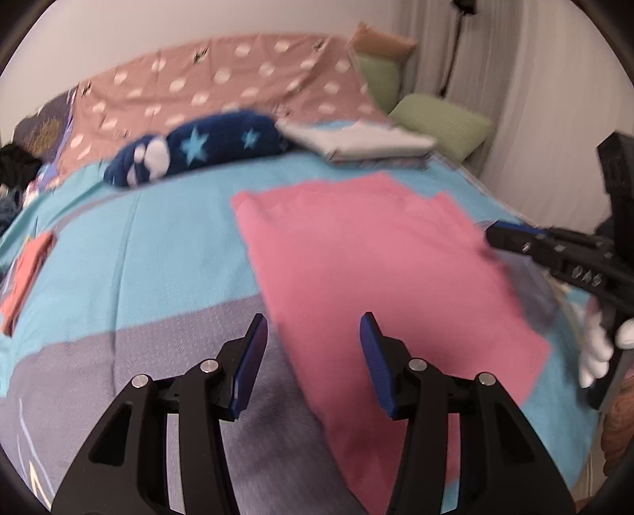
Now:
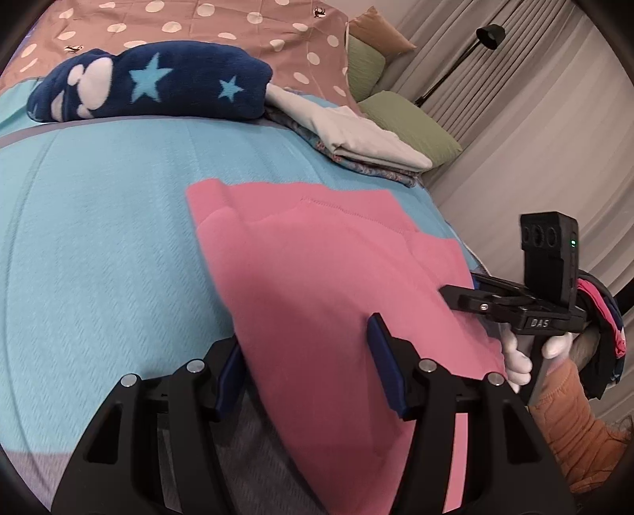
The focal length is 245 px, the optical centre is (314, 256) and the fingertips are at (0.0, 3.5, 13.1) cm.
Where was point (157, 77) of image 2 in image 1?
[200, 143]
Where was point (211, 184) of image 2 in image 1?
[241, 194]
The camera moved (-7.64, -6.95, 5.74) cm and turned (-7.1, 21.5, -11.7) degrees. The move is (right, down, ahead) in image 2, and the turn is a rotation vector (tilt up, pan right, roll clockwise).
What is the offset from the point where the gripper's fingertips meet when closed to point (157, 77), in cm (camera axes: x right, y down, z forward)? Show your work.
Match in image 1: (200, 143)
Lens distortion: too large to triangulate
Depth by eye ≈ 15.2 cm
Right of the camera ≈ -15.4 cm
Down from the camera ≈ -17.6 cm
From the fingertips = (right, down, depth) - fingertips = (-15.4, -17.6, 15.2) - (0.0, 3.5, 13.1) = (-15.4, -21.1, 2.1) cm
Would closing now pinch that exact spot? no
